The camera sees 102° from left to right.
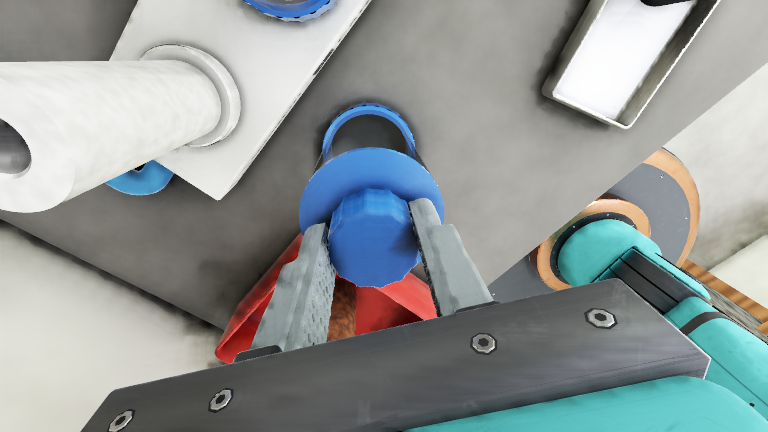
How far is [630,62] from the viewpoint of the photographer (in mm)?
270

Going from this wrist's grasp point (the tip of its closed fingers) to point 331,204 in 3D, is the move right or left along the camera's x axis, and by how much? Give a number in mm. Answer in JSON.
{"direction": "left", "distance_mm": 20}

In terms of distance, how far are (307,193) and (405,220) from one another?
53 mm

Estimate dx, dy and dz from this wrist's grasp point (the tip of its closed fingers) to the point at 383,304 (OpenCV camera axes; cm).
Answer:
(0.5, 10.0, 22.5)

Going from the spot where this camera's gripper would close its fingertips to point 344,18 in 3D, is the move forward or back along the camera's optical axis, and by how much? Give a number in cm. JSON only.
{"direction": "forward", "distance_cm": 6.1}

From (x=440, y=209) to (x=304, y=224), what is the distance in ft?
0.23

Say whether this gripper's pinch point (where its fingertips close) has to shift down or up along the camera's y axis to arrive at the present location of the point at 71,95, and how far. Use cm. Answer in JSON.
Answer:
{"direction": "up", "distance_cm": 5.0}

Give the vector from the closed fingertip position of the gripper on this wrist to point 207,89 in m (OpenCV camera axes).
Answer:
(-0.109, -0.089, 0.051)

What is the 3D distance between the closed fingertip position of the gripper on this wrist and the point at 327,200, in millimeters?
26

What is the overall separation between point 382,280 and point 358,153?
60 mm

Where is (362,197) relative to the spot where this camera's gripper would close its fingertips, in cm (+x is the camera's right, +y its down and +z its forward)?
(-0.4, -1.5, -1.1)

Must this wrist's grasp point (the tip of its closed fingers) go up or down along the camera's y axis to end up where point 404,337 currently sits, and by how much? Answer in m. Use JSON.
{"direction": "down", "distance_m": 0.017}

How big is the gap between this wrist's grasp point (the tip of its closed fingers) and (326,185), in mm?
31

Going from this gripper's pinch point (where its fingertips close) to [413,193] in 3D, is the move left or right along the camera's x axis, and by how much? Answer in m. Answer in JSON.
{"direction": "right", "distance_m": 0.020}

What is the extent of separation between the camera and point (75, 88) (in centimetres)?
11.6

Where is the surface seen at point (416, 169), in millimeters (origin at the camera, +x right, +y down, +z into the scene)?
(16, -23, 152)

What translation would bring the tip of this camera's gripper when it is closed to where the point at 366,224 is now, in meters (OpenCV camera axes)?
(-0.001, -0.003, -0.022)

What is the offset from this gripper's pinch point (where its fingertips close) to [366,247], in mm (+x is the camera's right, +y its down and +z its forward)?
(-2, 7, -17)

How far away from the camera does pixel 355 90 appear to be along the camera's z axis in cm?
27.1

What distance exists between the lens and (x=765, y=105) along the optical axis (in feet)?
3.58
